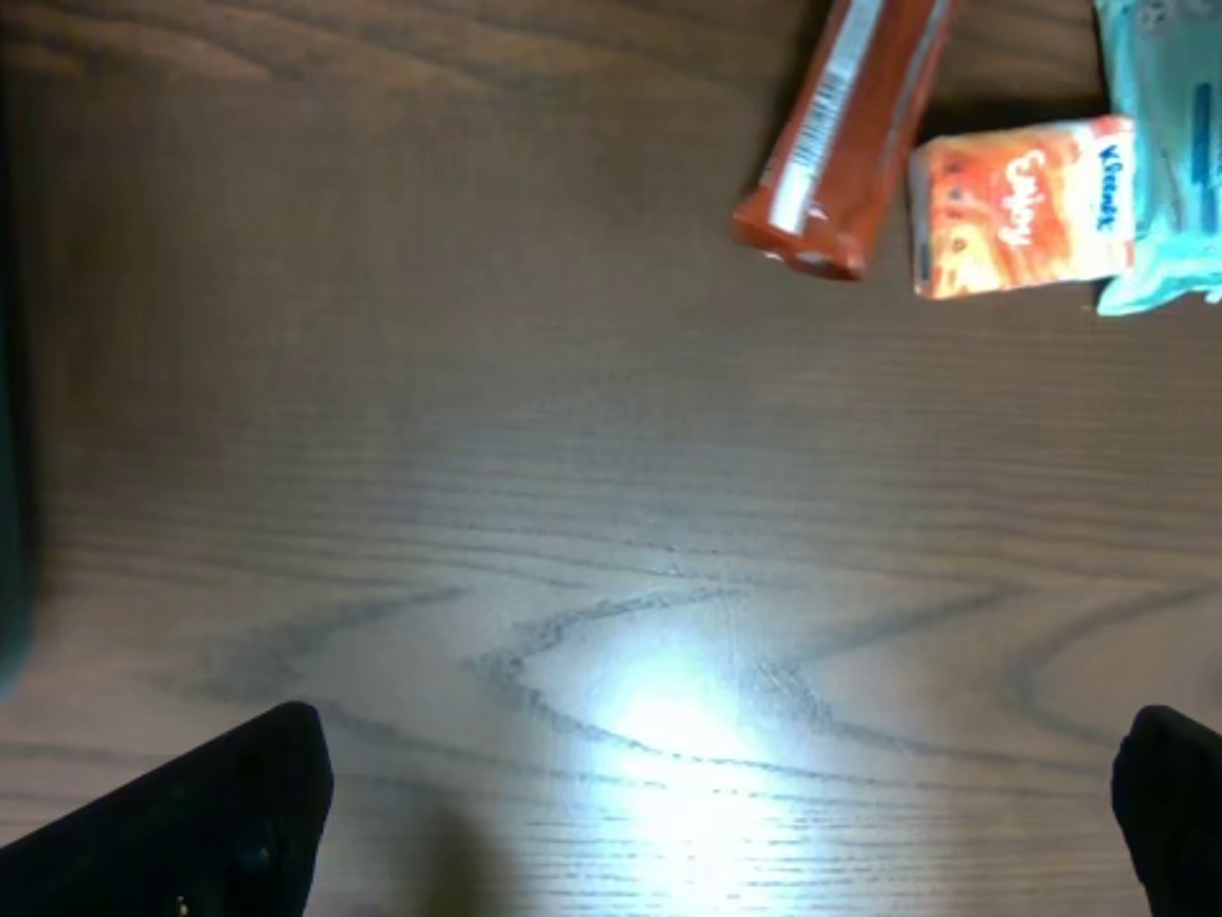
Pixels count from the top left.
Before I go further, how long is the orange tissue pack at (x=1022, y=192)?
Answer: My estimate is 7.5 cm.
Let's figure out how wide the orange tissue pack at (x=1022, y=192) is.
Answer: About 5.1 cm, judging by the image.
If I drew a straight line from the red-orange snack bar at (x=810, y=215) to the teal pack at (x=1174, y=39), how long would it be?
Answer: Best guess: 14.0 cm.
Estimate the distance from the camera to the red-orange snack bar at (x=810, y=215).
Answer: 28.4 cm from the camera.
